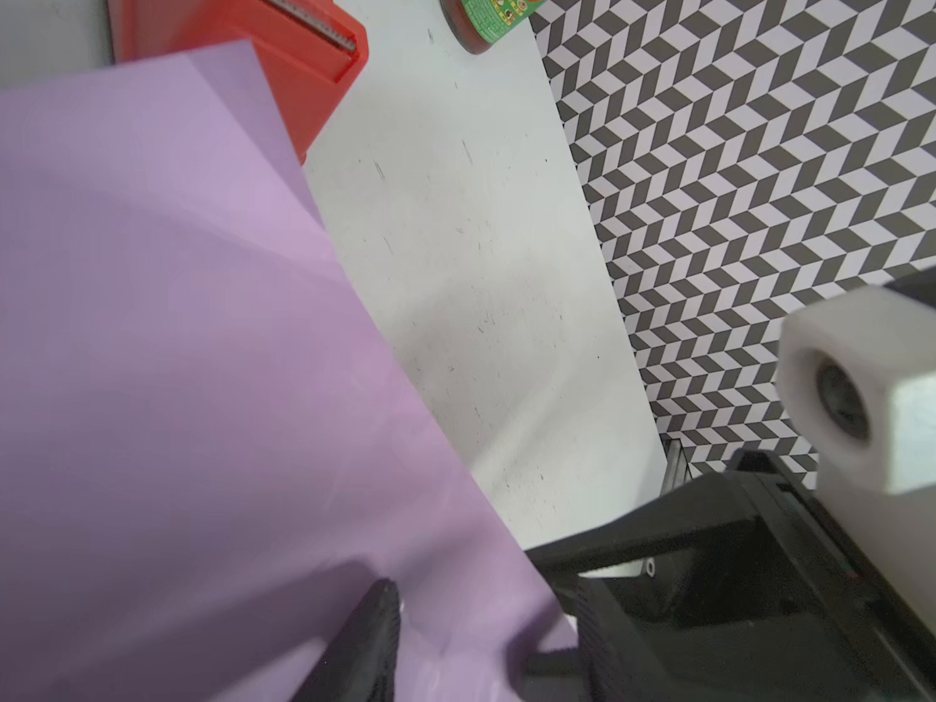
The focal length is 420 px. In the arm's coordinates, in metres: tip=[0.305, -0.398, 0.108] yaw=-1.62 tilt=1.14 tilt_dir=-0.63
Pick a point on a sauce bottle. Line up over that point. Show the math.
Sauce bottle: pixel (501, 1)
Spot straight below the gripper: (409, 582)
Offset right in the image ≈ 0.092 m
Offset up in the image ≈ 0.358 m
Image right, in the arm's axes = (cos(yaw), sin(yaw)) = (cos(-1.62), sin(-1.62)) = (-0.049, -0.999)
Image up, in the arm's axes = (-sin(yaw), cos(yaw)) = (0.999, -0.049)
Move = offset right × image right + offset up × image up = 0.092 × (-0.049, -0.999) + 0.358 × (0.999, -0.049) = (0.353, -0.109) m
Goal = tip + move = (0.305, -0.398) + (0.353, -0.109) = (0.658, -0.507) m
Distance to move = √(0.353² + (-0.109)²) = 0.369 m
Lined up to begin with (within 0.02 m)? 0.369 ≥ 0.02, so no
